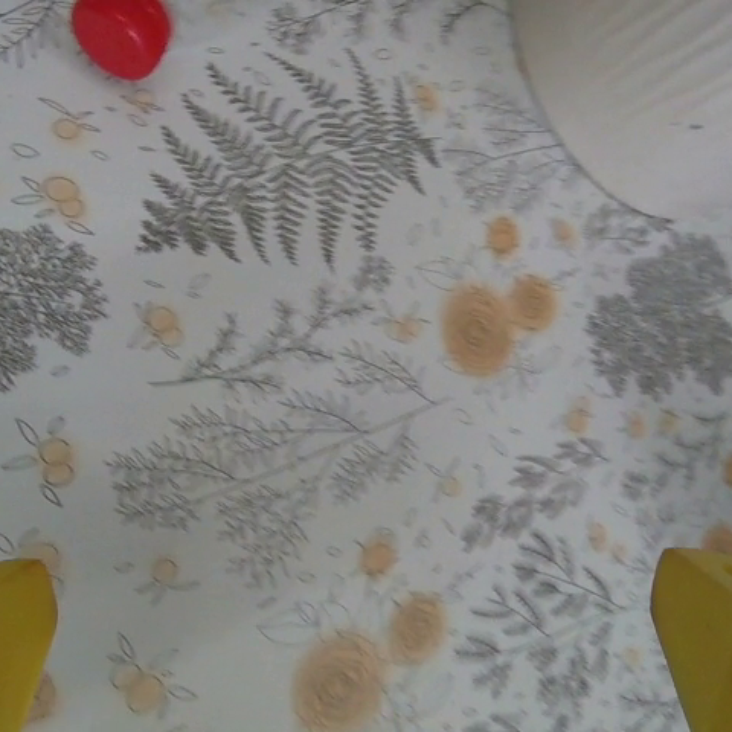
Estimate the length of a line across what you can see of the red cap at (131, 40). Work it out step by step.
True span: about 3.2 cm
Edges: (78, 40), (168, 40)
Apparent span = 168 - 78 = 90 px
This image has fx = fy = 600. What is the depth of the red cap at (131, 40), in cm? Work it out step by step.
Distance from the camera = focal length * true span / apparent span = 600 * 3.2 / 90 = 21.3 cm
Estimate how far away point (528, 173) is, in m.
0.328
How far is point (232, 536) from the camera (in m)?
0.231
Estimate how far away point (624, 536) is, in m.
0.325
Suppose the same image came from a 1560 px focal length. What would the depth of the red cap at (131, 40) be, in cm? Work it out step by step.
Distance from the camera = focal length * true span / apparent span = 1560 * 3.2 / 90 = 55.5 cm
